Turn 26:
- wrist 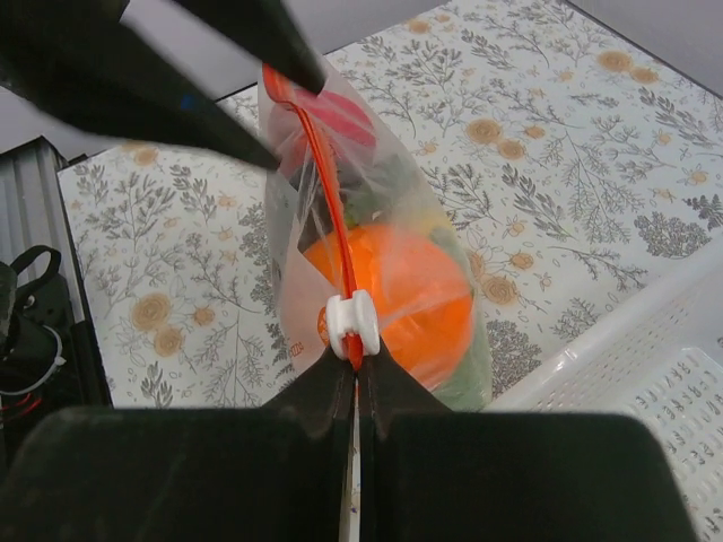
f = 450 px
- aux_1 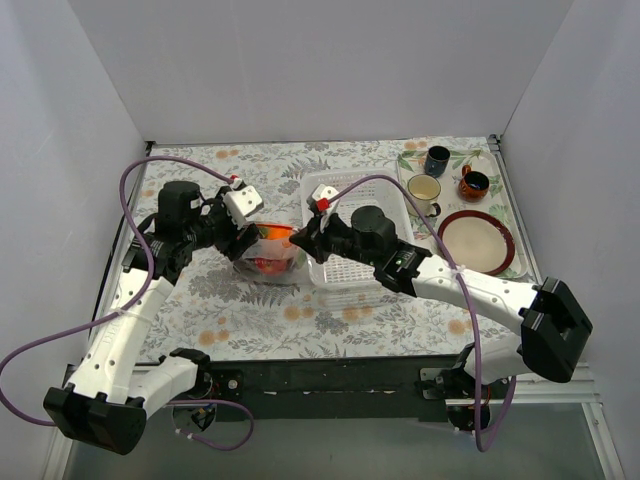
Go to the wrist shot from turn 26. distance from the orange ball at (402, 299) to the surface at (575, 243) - 32.3cm
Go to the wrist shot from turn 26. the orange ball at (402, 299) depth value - 15.8cm
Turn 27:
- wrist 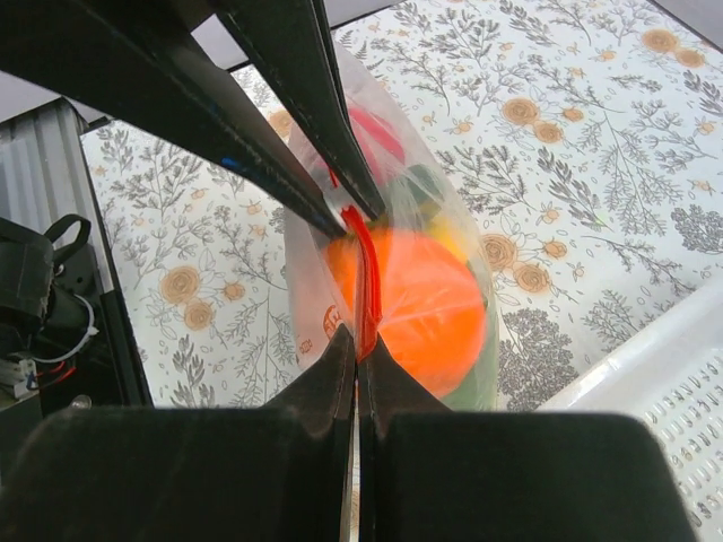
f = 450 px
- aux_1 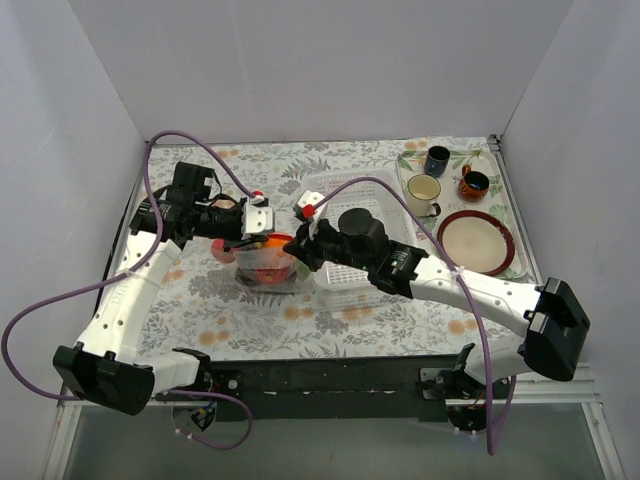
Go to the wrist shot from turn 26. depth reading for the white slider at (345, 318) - 10.8cm
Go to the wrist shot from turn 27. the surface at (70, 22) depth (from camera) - 7.3cm
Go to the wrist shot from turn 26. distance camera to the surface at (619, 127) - 48.6cm
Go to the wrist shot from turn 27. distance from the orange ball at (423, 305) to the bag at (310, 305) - 4.7cm
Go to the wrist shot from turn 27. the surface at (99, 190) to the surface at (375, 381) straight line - 51.1cm
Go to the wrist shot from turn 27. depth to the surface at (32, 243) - 32.9cm
